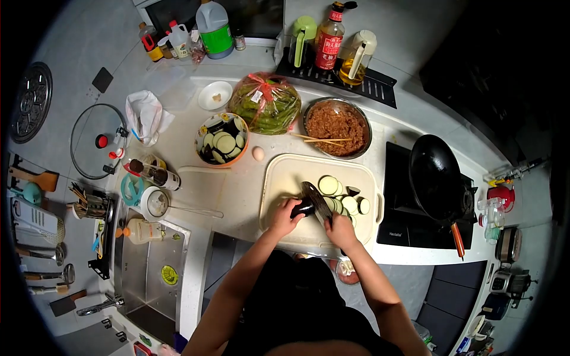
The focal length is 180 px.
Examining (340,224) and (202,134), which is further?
(202,134)

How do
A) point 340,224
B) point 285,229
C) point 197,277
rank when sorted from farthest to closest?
point 197,277 > point 285,229 > point 340,224

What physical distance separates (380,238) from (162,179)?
85.6cm

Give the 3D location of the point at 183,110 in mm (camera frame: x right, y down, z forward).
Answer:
(-475, -319, 713)

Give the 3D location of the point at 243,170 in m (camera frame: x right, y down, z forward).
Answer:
(-0.152, -0.032, 0.665)

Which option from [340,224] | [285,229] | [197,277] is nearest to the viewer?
[340,224]

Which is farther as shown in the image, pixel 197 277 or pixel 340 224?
pixel 197 277

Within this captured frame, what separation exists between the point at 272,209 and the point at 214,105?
1.665 feet

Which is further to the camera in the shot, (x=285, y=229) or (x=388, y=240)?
(x=388, y=240)

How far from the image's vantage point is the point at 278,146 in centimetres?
68.5

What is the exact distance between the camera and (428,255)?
1.949ft

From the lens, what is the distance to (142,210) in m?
0.539

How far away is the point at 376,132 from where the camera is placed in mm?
711

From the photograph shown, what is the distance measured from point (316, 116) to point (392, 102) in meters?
0.299

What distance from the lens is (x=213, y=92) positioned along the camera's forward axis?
2.290 ft

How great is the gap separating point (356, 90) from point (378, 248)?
0.577m

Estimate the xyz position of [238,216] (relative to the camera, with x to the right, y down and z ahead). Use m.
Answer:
(-0.167, 0.132, 0.627)

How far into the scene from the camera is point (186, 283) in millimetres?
555

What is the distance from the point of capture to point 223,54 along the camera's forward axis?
60.1cm

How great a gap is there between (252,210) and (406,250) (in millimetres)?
667

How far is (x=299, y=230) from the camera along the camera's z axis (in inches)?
23.41

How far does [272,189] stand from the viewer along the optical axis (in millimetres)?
629

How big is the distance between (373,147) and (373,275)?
528 mm
